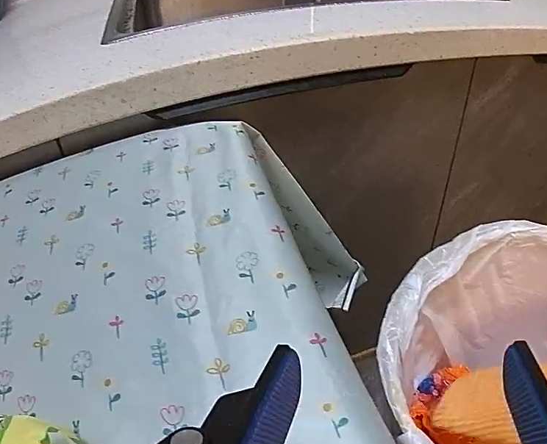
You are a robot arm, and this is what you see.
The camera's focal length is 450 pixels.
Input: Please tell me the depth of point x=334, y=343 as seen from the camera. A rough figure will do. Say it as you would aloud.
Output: Twenty-seven centimetres.
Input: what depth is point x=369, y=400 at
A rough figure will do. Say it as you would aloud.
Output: Twenty-four centimetres.
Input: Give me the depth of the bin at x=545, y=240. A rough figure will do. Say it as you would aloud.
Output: Thirty-three centimetres.
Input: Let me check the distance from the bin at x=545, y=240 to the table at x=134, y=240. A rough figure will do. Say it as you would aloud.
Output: Thirty-four centimetres.
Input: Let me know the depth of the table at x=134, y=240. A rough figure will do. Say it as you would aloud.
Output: Thirty-five centimetres.
